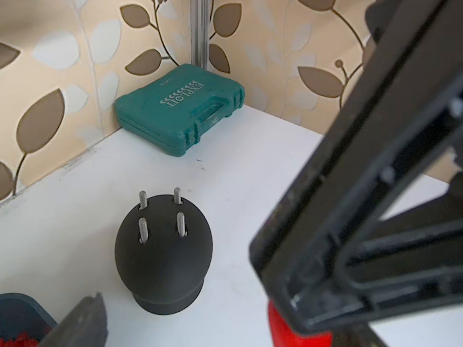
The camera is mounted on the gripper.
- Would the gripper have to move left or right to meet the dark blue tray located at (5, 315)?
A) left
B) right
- A) left
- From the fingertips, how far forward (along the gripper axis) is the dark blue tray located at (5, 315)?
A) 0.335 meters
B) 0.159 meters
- B) 0.159 meters
